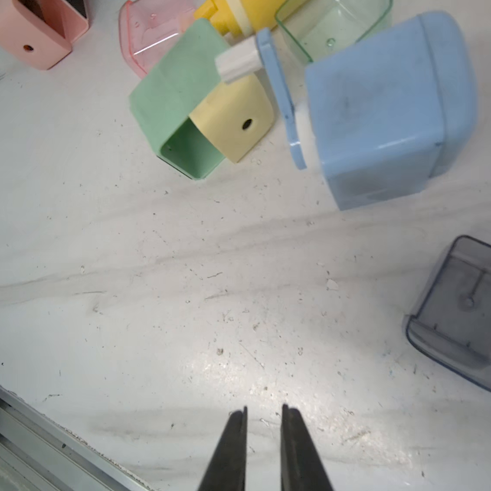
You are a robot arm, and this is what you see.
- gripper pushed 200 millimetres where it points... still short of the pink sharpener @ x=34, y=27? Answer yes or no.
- yes
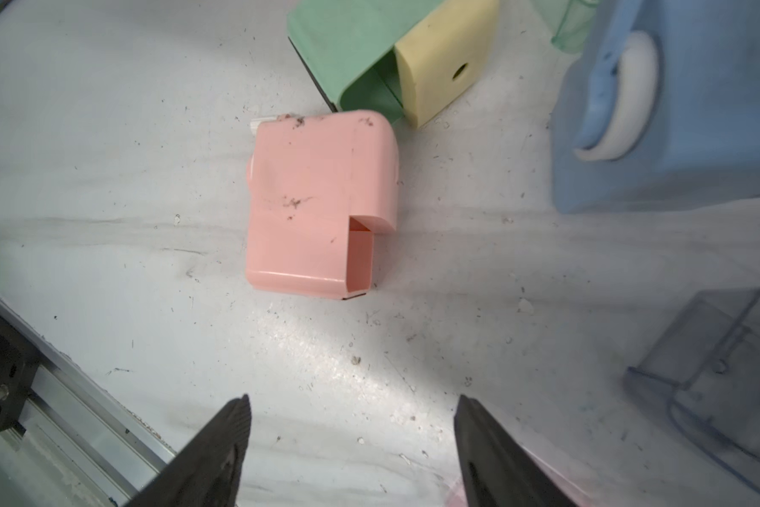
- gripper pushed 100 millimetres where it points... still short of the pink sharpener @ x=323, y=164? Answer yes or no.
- no
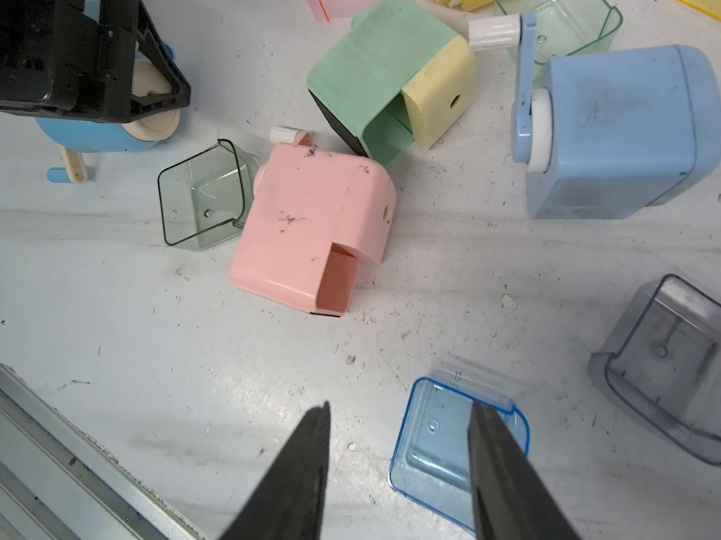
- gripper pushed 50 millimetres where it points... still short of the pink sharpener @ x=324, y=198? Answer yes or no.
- yes
